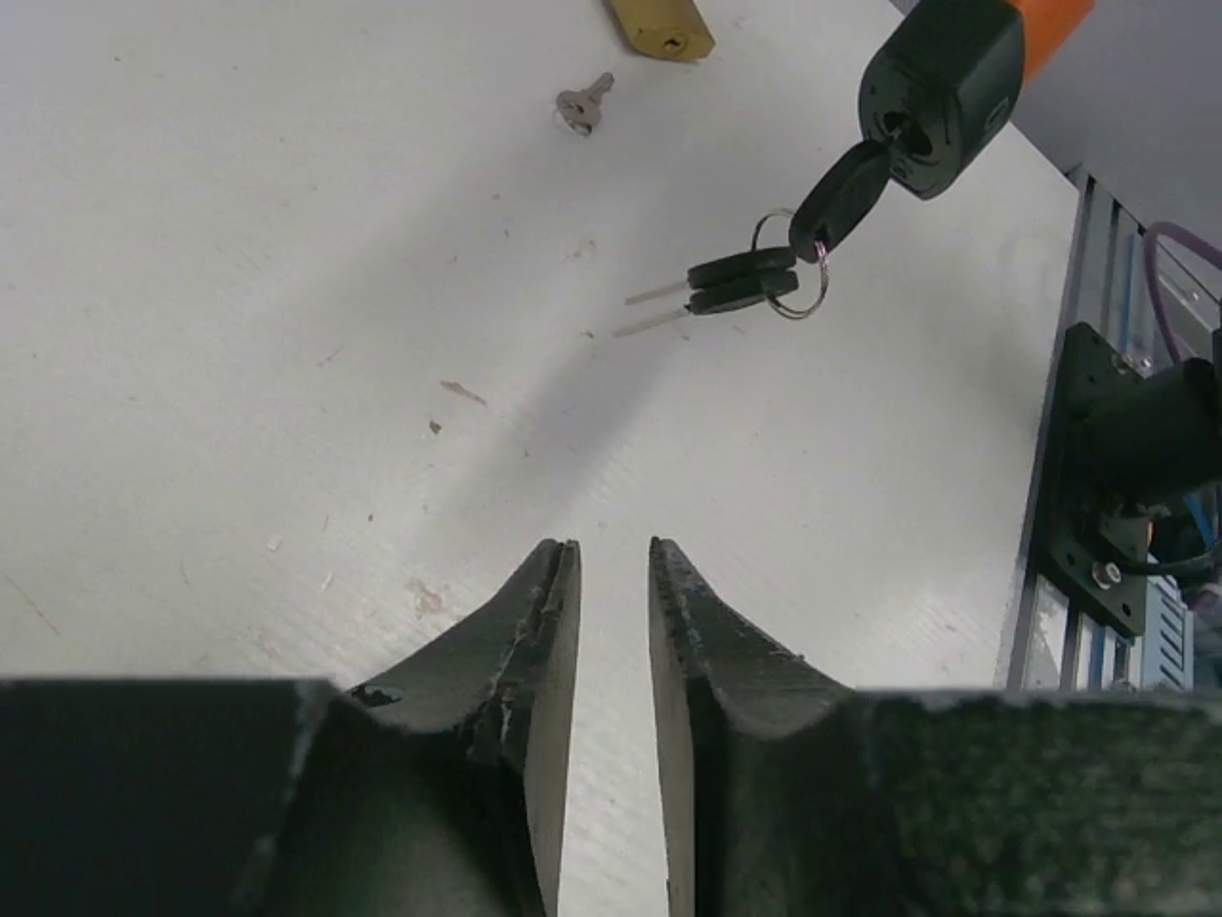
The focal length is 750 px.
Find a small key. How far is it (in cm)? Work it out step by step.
Pixel: (850, 190)
Opposite edges: (796, 252), (893, 141)
Size in the image = √((893 − 796)² + (252 − 141)²) = 147 px
True size ≈ 2.7 cm
Distance = focal length × true size ÷ size in the image = 750 × 2.7 ÷ 147 = 13.8 cm
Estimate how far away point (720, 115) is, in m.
0.367
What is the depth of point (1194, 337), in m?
0.560
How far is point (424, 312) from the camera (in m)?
0.242
